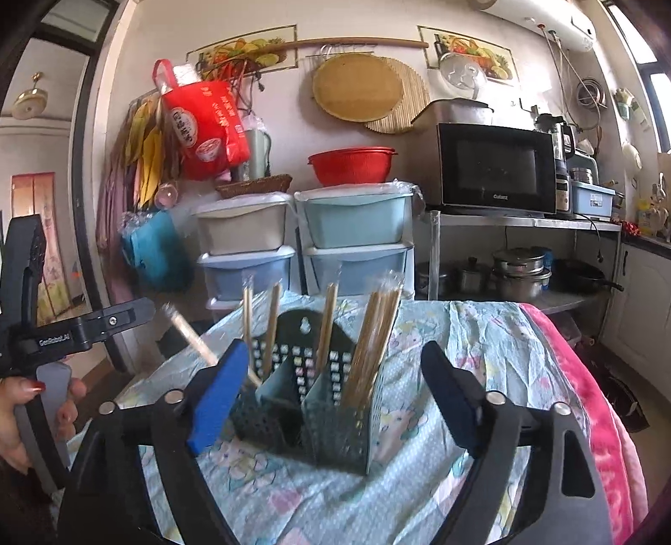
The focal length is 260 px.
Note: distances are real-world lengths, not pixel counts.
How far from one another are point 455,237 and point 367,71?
2.739ft

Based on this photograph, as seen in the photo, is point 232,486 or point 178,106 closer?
point 232,486

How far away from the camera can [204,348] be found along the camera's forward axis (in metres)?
0.238

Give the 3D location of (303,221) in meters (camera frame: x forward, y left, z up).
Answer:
(0.786, 0.097, 0.157)

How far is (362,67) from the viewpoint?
85.9 cm

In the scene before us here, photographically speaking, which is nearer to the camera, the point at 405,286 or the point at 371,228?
the point at 371,228

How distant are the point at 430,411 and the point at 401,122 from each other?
1042mm

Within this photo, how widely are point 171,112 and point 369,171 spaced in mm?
748

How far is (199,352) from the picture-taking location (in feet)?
0.771

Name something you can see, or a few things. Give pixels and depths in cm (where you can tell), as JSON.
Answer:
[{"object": "microwave", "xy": [494, 167], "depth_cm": 61.8}, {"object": "caddy", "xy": [320, 422], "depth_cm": 21.1}, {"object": "pink blanket", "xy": [592, 401]}]

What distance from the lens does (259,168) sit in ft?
3.198

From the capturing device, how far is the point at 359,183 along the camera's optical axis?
74.5cm

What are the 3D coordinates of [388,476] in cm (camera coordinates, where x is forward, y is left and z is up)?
(20.7, -5.5, -21.3)

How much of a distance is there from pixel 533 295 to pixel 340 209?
774mm

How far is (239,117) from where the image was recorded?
85.4cm

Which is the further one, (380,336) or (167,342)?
(167,342)

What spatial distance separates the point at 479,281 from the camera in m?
0.966

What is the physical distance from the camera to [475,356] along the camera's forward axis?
0.388 metres
